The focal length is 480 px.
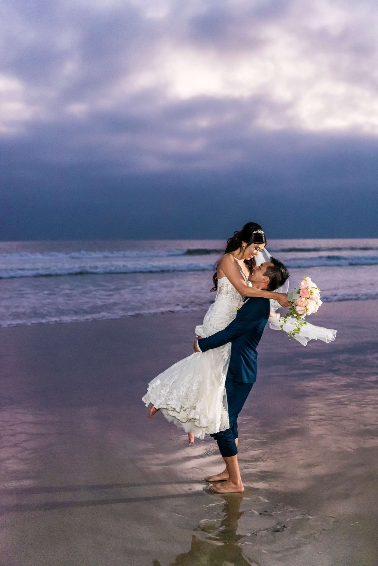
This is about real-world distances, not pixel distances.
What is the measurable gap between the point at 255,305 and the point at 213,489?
4.27 ft

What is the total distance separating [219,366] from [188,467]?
2.95 feet

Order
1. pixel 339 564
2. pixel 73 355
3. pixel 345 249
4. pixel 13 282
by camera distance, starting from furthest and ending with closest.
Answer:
pixel 345 249
pixel 13 282
pixel 73 355
pixel 339 564

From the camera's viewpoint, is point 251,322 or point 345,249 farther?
point 345,249

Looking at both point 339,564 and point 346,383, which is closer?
point 339,564

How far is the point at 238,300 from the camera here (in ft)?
11.9

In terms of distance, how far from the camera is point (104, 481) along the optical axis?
336 cm

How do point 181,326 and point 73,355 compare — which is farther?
point 181,326

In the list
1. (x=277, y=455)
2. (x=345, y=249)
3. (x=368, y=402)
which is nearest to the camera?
(x=277, y=455)

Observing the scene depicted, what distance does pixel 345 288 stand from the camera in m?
15.9

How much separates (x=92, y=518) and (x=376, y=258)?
36.3m

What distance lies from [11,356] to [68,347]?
0.84m

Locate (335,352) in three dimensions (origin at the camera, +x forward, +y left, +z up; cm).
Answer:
(714, -219, -104)

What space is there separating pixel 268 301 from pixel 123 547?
1.78 metres

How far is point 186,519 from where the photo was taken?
9.49ft

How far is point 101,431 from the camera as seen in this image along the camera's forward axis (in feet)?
13.9

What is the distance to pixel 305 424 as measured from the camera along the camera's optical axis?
4.45 metres

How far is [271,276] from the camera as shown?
3.29 metres

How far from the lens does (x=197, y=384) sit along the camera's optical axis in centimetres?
334

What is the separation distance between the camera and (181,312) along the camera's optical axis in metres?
10.8

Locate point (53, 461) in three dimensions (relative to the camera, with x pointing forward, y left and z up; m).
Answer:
(3.63, 1.03, -1.36)

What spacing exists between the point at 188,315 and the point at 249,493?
23.3 ft

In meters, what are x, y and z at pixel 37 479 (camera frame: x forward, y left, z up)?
(3.35, 1.06, -1.38)
